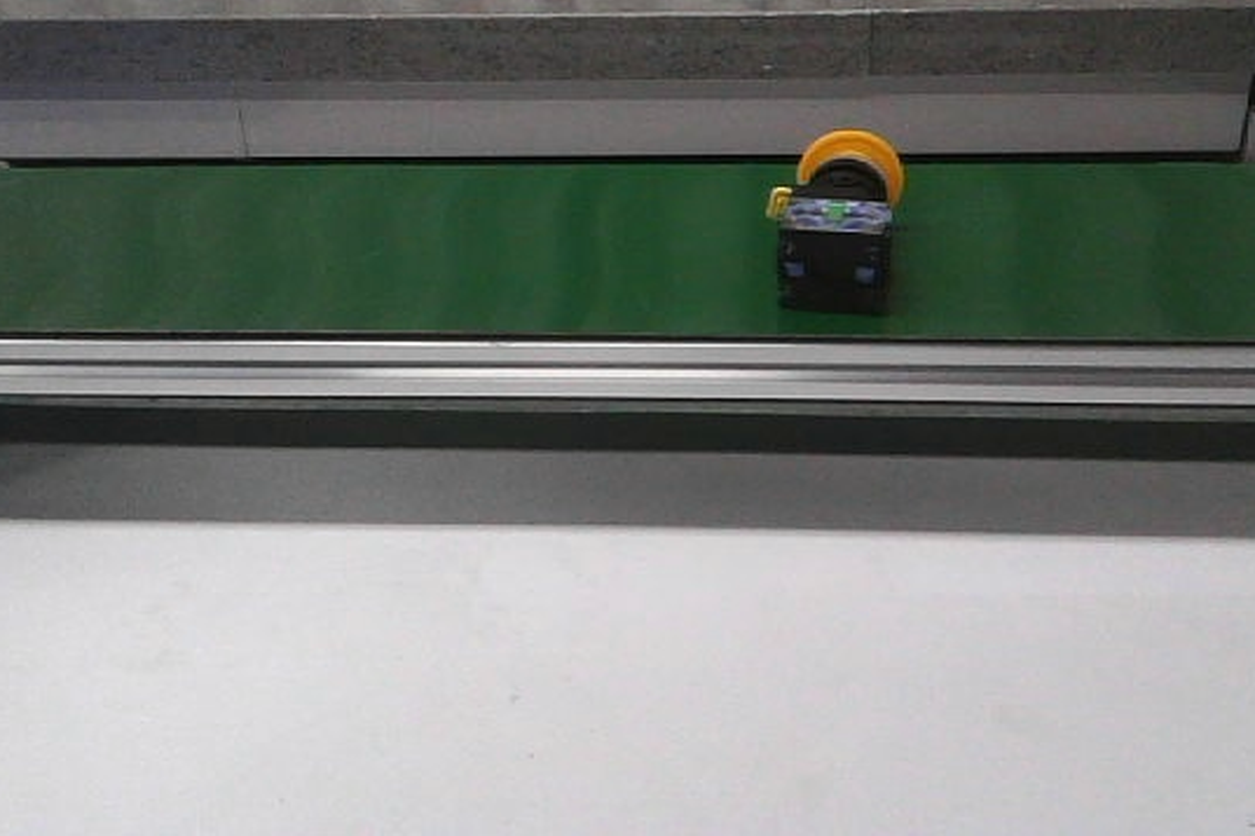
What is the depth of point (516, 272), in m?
0.400
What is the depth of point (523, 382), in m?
0.368
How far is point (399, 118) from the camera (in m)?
0.694
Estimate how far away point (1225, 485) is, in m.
0.391
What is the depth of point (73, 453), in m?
0.422
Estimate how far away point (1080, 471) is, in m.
0.402
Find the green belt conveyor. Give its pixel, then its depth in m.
(581, 282), 0.391 m
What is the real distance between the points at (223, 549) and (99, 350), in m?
0.076
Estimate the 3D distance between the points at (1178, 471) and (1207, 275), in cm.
7.0
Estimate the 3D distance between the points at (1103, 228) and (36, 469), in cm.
39.6
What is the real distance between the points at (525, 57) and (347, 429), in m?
0.291
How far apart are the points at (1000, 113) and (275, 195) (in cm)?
41.5
